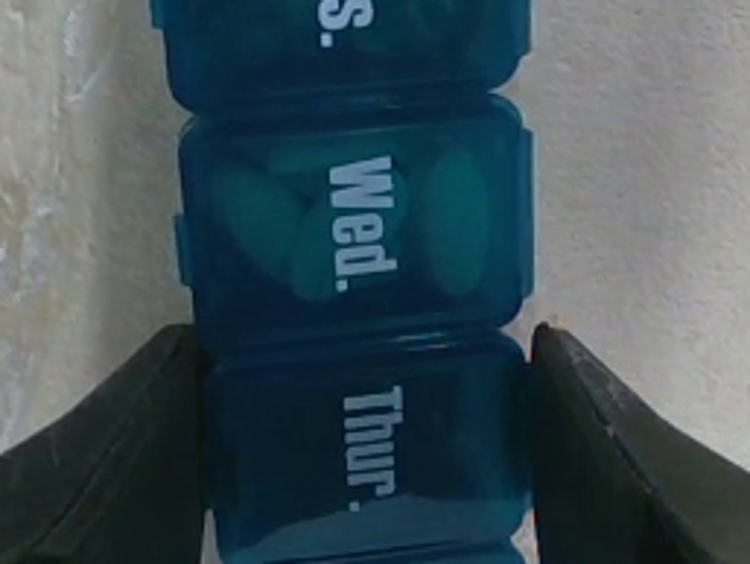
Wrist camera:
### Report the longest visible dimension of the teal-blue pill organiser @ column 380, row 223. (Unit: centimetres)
4.0 centimetres

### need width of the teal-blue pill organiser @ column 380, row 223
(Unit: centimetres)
2.6 centimetres

